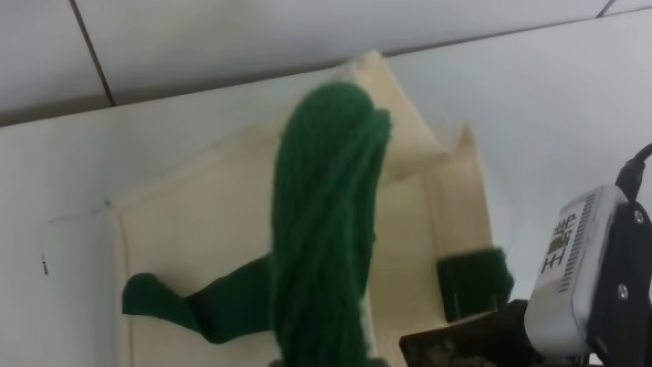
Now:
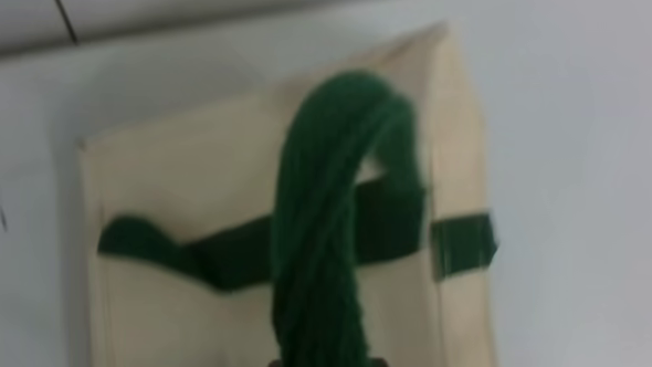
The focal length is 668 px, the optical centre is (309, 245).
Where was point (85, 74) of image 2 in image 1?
[121, 134]
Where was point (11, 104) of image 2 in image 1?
[54, 161]
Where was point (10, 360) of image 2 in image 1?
out of view
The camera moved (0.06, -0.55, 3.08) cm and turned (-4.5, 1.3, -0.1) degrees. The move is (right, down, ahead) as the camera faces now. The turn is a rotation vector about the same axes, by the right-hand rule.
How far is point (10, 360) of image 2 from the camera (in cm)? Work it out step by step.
Same point in image 1: out of view, so can't triangulate
Depth ≈ 39.5 cm
